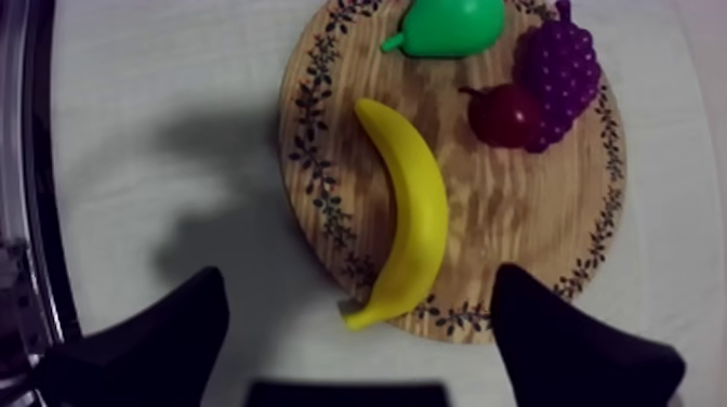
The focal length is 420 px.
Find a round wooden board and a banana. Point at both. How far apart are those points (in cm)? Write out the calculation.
Round wooden board: at (533, 202), depth ≈ 31.7 cm
Banana: at (412, 264), depth ≈ 25.2 cm
Offset in the image plane ≈ 10.9 cm
Depth offset = 31.7 - 25.2 = 6.5 cm
Total distance = √(offset in the image plane² + depth offset²) = √(10.9² + 6.5²) = 12.7 cm
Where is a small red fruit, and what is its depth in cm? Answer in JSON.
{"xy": [503, 112], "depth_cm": 27.2}
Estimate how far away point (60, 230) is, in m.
0.225
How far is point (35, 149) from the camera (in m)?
0.220
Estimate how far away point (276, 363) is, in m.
0.263
